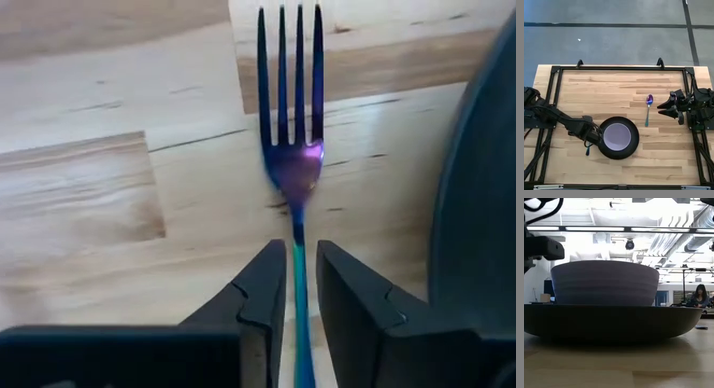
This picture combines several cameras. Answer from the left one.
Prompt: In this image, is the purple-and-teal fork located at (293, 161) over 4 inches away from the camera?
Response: yep

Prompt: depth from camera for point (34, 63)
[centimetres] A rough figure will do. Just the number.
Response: 14

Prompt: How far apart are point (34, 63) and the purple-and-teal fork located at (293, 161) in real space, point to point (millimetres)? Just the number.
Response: 107

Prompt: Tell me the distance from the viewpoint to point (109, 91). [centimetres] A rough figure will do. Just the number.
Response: 14

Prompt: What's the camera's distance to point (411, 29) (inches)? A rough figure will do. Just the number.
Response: 5

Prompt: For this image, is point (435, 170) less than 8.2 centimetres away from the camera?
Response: nope

